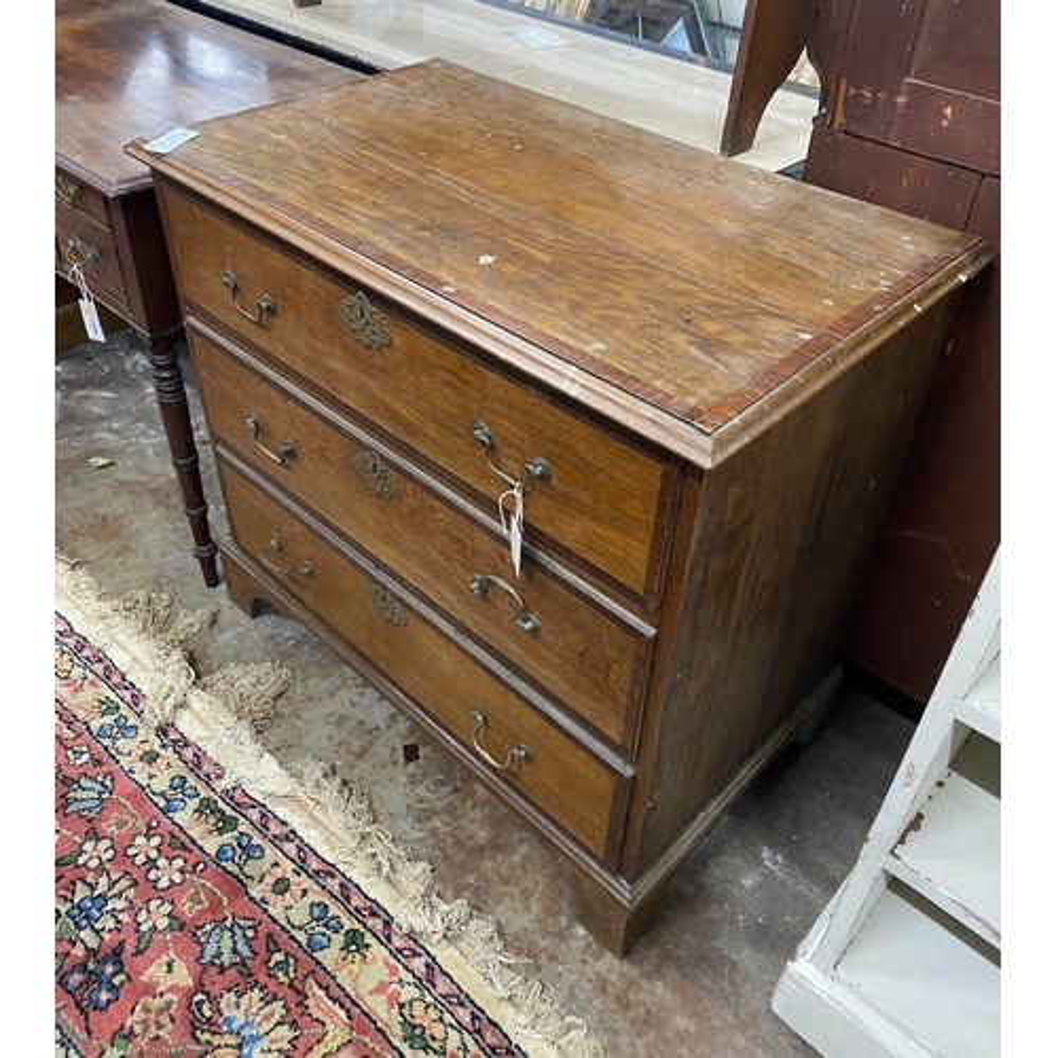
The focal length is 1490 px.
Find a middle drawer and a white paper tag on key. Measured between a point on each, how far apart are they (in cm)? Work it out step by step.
Middle drawer: pixel (430, 540), depth ≈ 156.8 cm
White paper tag on key: pixel (513, 525), depth ≈ 140.7 cm
Gap in the image plane ≈ 9.0 cm
Depth gap = 156.8 - 140.7 = 16.1 cm
Straight-line distance = √(gap in the image plane² + depth gap²) = √(9.0² + 16.1²) = 18.4 cm
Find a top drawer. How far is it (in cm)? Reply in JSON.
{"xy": [434, 396], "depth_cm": 143.4}
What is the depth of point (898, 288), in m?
1.363
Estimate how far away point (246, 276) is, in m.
1.587
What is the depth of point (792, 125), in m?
1.767
